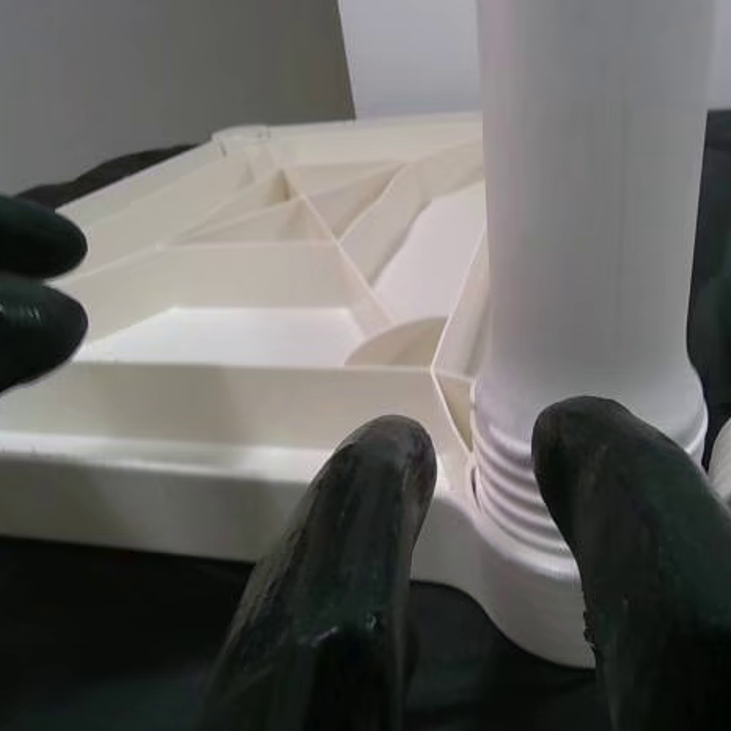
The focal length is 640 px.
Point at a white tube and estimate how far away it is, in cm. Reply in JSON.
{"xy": [595, 85], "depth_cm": 9.1}
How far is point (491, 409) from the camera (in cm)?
13.1
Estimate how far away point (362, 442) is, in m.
0.084
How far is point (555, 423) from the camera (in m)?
0.094
